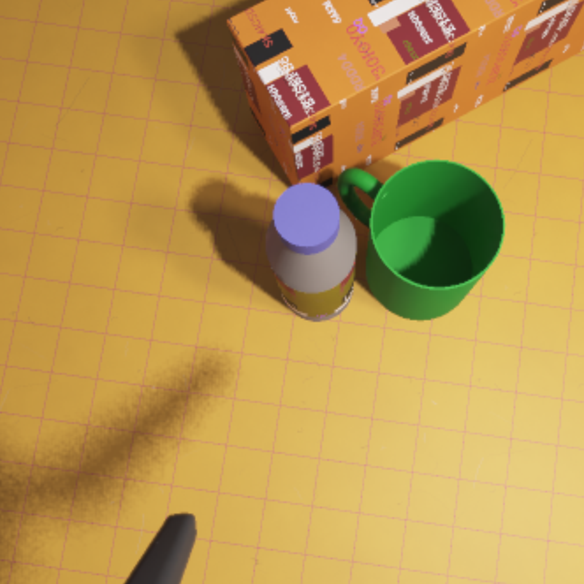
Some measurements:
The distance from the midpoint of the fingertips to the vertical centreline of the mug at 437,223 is 5.5 inches.
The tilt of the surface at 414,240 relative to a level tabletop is 0 degrees.
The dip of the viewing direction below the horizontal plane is 76 degrees.
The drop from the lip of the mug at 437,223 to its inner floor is 3.4 inches.
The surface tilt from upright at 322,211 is 90 degrees.
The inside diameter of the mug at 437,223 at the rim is 2.7 inches.
